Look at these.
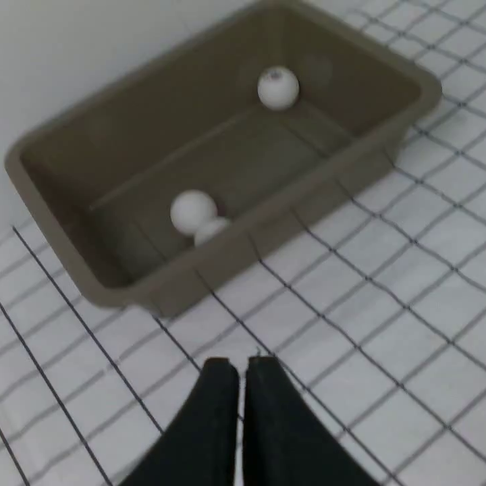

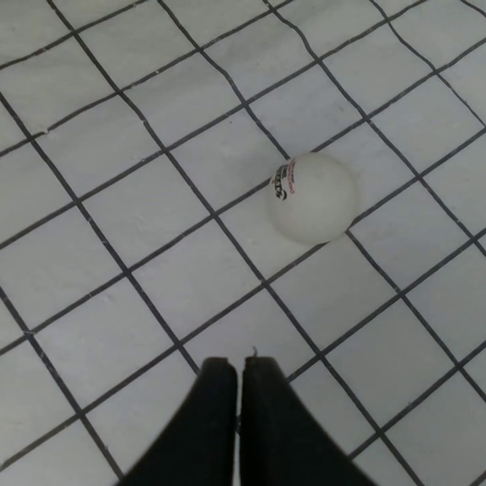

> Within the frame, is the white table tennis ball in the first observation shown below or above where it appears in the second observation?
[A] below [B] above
B
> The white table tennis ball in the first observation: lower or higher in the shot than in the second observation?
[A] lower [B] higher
B
